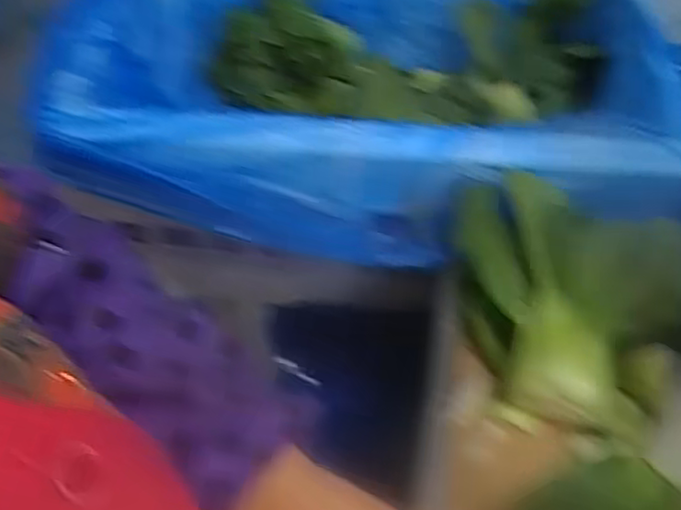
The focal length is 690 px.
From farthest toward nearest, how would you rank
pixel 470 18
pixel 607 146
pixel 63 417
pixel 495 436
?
1. pixel 470 18
2. pixel 607 146
3. pixel 495 436
4. pixel 63 417

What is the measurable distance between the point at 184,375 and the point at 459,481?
236 mm

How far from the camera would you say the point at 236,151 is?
61.4 cm

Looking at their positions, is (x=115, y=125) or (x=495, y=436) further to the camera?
(x=115, y=125)

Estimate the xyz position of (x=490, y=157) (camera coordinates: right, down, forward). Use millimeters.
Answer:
(135, -88, 604)

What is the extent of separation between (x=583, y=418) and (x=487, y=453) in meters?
0.076

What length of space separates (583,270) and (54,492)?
1.330ft

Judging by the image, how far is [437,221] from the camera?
24.64 inches

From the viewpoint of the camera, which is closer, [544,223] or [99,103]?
[544,223]

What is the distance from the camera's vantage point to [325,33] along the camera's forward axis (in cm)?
89.6

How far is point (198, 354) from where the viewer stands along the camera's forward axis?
1.258 ft

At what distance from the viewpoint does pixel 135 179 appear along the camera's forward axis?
62.5cm

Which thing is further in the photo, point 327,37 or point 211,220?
point 327,37

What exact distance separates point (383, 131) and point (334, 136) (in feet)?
0.139

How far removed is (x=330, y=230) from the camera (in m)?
0.646

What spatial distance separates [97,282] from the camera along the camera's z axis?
0.385 metres

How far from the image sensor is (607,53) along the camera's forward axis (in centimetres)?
79.0

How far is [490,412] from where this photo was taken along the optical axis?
51.6 centimetres

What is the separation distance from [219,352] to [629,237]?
1.077ft

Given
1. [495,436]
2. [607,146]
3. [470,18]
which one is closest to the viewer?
[495,436]

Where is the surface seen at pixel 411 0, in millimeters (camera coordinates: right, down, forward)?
(94, -333, 893)

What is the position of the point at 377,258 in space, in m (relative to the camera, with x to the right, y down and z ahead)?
(0.035, 0.003, 0.622)

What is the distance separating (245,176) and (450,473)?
12.17 inches
